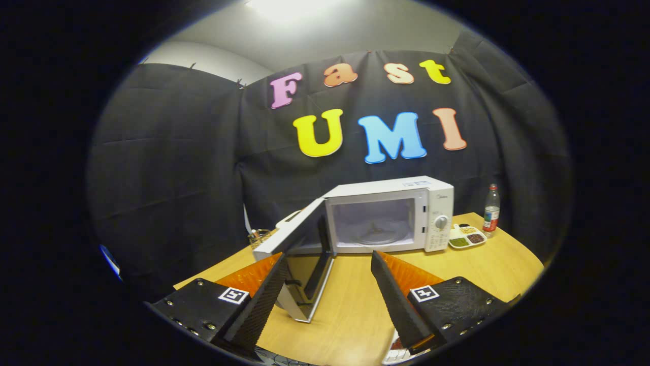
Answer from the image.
Q: At what distance from the camera does the white microwave at (401, 195) appear in centimeters?
A: 42.5 cm
Q: From where the camera sits, does the white divided food tray at (467, 237) lie nearer than point (234, 162)? Answer yes or no.
A: yes
Q: Next: point (282, 190) or point (461, 242), which is closer to the camera?
A: point (461, 242)
